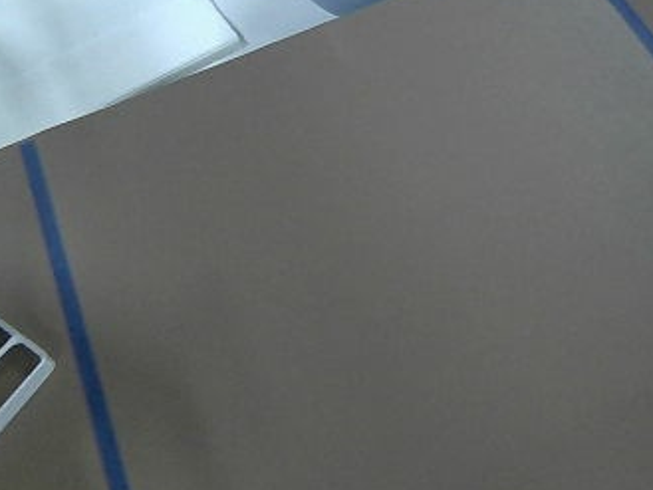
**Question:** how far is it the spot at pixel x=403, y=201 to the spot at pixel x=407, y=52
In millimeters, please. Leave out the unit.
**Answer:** 114

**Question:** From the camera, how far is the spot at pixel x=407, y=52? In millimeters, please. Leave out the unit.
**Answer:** 610

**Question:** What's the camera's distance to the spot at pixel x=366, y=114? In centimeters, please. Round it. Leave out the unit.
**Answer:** 59

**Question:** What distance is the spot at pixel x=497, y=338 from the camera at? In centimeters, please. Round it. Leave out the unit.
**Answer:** 51

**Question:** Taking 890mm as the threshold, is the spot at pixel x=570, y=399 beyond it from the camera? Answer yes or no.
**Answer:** no

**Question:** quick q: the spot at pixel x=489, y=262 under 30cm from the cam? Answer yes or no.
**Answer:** no

